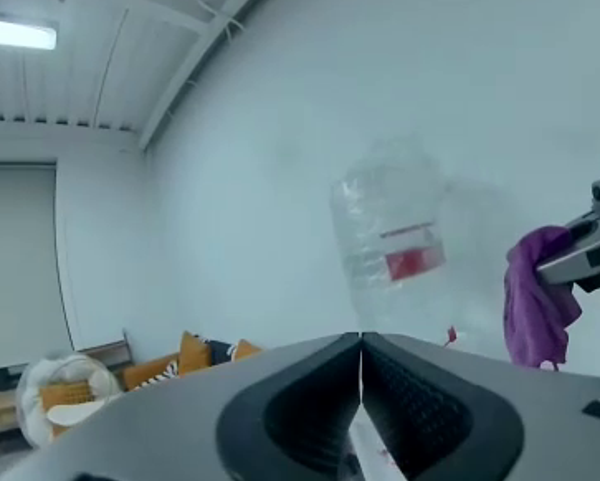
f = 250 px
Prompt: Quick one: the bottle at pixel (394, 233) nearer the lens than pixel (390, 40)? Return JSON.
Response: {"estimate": true}

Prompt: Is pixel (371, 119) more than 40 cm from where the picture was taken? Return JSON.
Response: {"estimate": true}

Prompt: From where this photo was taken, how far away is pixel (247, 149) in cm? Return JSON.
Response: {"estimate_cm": 153.1}

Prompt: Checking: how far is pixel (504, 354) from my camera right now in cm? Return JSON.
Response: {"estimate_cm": 58.6}

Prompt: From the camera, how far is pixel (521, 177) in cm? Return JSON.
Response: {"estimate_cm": 51.8}

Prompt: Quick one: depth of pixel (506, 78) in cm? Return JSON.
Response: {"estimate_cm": 49.3}

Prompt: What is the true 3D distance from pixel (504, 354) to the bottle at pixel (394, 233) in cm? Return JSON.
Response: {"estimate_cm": 56.1}

